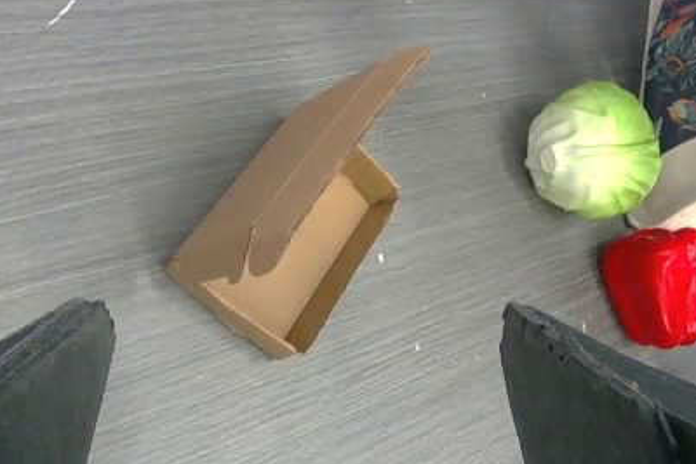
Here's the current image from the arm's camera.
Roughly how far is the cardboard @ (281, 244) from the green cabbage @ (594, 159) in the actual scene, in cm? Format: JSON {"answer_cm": 28.8}
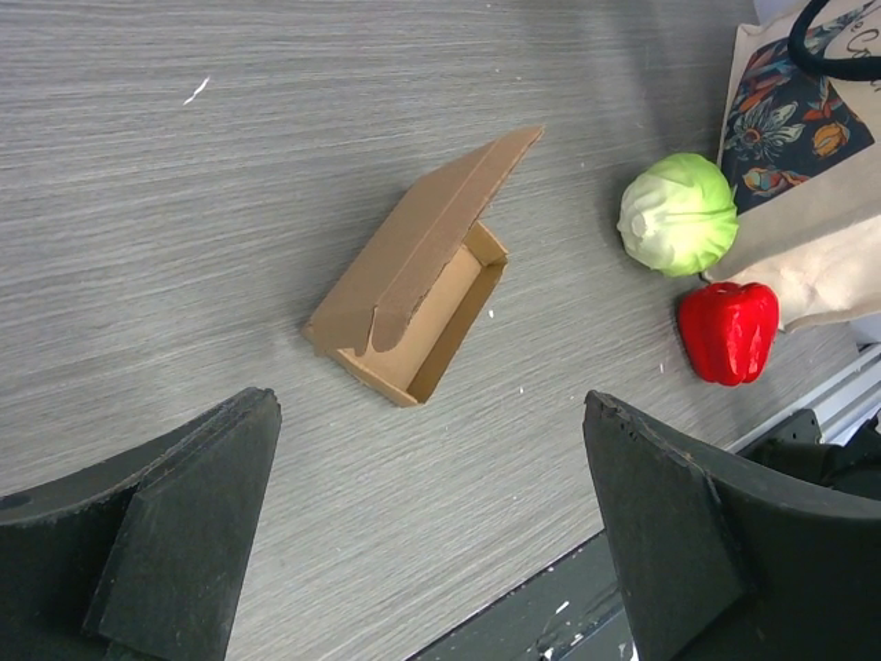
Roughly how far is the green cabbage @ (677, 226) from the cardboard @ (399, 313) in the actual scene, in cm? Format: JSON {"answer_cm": 28.6}
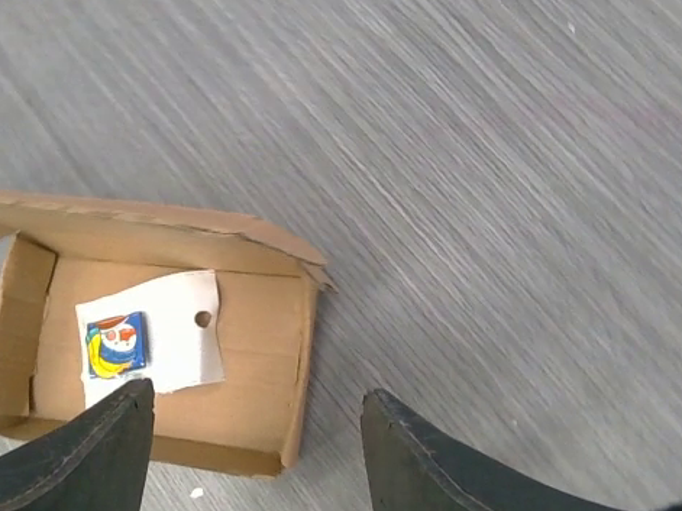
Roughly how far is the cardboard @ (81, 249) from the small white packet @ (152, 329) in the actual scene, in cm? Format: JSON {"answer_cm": 4.7}
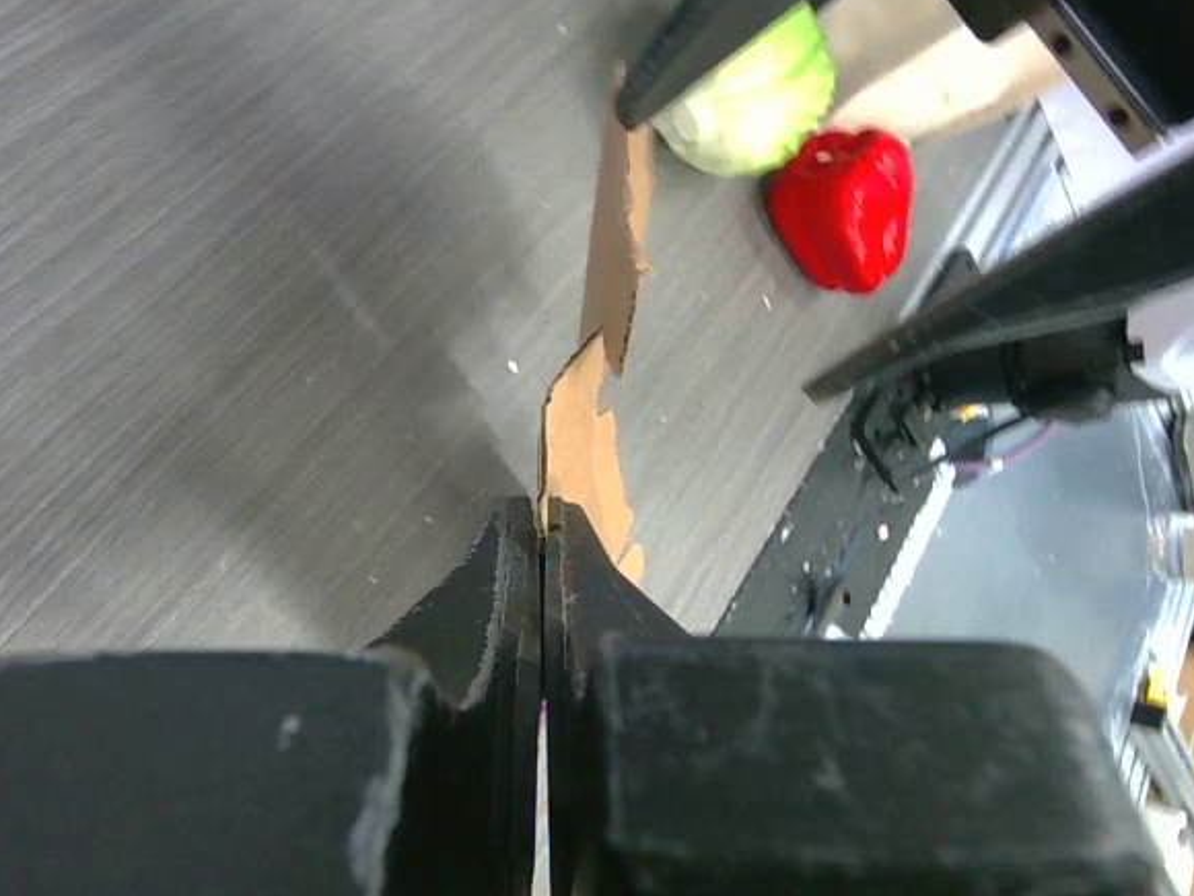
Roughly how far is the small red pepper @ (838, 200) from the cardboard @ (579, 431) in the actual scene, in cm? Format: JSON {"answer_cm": 34.6}
